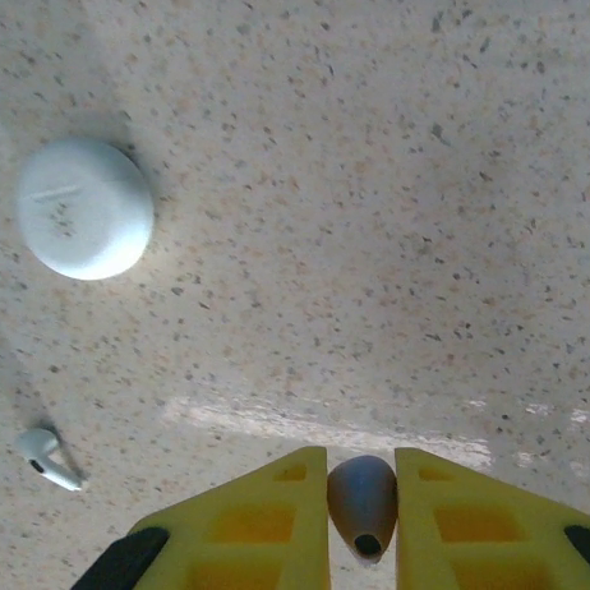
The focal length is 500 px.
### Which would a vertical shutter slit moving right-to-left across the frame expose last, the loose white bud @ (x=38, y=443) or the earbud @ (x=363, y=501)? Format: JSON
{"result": "the loose white bud"}

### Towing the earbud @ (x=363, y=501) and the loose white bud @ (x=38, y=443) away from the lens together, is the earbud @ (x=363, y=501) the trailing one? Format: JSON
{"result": "yes"}

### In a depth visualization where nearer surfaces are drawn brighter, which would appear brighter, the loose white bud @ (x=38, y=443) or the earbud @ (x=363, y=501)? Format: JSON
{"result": "the earbud"}

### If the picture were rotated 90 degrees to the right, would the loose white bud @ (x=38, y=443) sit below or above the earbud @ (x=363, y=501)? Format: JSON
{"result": "above"}

